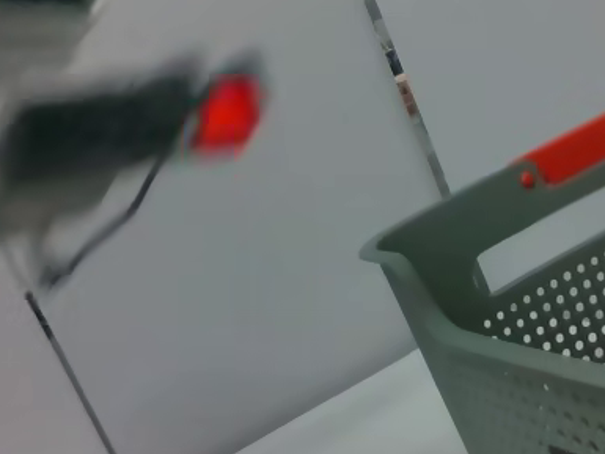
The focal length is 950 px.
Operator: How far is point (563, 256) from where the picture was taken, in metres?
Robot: I'd say 0.54 m.
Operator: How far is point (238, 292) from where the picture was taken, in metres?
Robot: I'd say 0.89 m.
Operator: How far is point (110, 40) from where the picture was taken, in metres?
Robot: I'd say 0.84 m.
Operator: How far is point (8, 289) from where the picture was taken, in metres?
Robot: I'd say 0.83 m.
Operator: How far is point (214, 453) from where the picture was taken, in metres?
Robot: I'd say 0.89 m.
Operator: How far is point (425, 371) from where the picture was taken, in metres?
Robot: I'd say 0.85 m.
